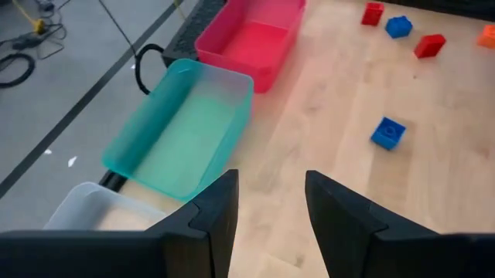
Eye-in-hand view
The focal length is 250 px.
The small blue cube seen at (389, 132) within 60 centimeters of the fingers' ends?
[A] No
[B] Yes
[B] Yes
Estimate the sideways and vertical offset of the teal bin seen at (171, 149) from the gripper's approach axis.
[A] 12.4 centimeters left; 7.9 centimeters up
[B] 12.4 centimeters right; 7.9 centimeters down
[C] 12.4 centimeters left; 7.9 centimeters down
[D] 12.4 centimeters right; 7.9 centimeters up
[C] 12.4 centimeters left; 7.9 centimeters down
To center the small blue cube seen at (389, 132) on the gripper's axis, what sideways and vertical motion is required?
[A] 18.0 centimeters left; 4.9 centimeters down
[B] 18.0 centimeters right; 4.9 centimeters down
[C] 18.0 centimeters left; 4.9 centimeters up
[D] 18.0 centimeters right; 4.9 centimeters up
[B] 18.0 centimeters right; 4.9 centimeters down
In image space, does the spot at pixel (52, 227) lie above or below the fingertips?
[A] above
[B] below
[B] below
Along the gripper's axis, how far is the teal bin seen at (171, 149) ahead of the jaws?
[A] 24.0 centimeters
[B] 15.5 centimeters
[A] 24.0 centimeters
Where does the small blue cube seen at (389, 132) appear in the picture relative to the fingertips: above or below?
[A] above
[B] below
[A] above
